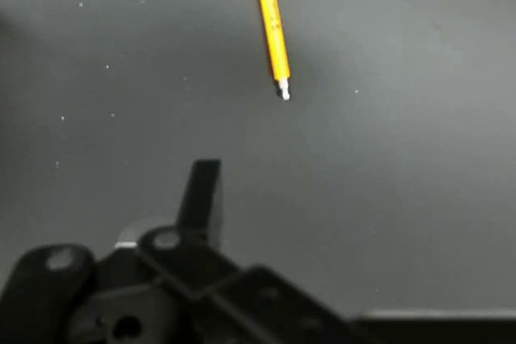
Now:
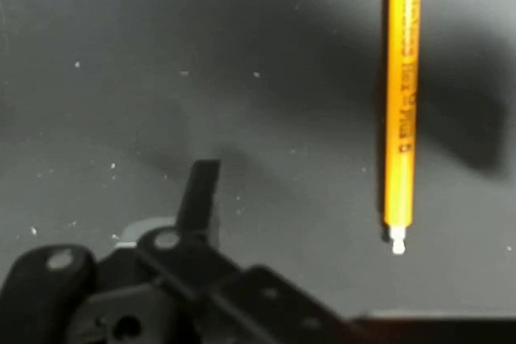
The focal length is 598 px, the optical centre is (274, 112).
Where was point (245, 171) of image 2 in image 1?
[188, 60]
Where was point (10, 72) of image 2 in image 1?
[42, 15]
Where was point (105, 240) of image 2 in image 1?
[108, 119]
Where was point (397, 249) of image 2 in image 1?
[288, 99]
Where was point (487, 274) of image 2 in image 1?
[349, 112]
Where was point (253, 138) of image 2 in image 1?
[189, 38]
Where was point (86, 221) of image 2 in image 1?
[95, 107]
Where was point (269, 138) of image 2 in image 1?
[198, 37]
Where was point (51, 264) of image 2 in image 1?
on the gripper
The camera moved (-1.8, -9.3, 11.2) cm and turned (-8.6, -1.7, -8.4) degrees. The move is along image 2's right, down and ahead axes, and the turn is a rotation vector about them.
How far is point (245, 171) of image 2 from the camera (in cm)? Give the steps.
Match in image 1: (188, 60)
Lens distortion: small
Corrected for the turn = (188, 60) rotated by (8.6, 1.7, 8.4) degrees = (219, -43)
Parallax in y = -43 − 171 = -214 px
Pixels from centre = -43 − 112 = -155 px
Depth = (focal length × move down − pixels from centre × move ahead) ÷ parallax = (598 × (-9.3) − (-155) × 11.2) ÷ (-214) = (-5561.4 − (-1736)) ÷ (-214) = -3825.4 ÷ (-214) = 17.9 cm
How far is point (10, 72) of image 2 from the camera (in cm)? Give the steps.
Match in image 1: (42, 15)
Lens distortion: small
Corrected for the turn = (42, 15) rotated by (8.6, 1.7, 8.4) degrees = (77, -111)
Parallax in y = -111 − 72 = -183 px
Pixels from centre = -111 − 112 = -223 px
Depth = (focal length × move down − pixels from centre × move ahead) ÷ parallax = (598 × (-9.3) − (-223) × 11.2) ÷ (-183) = (-5561.4 − (-2497.6)) ÷ (-183) = -3063.8 ÷ (-183) = 16.7 cm
